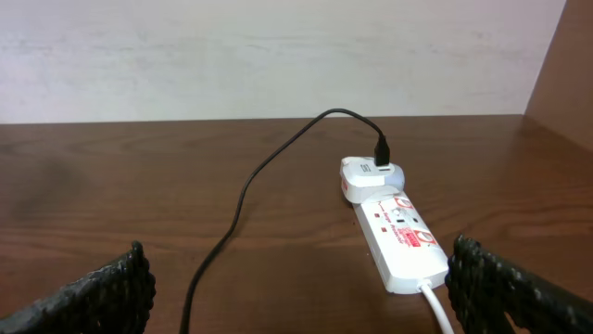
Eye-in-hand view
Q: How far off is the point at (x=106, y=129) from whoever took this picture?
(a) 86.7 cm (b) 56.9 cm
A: b
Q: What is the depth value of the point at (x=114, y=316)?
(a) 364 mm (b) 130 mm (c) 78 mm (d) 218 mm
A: c
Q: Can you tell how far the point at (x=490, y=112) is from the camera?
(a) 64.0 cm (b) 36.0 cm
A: a
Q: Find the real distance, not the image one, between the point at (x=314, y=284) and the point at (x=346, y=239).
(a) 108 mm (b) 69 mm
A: b
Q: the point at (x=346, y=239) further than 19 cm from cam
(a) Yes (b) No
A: a
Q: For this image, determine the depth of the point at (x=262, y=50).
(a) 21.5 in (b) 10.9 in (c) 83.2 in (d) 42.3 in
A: a
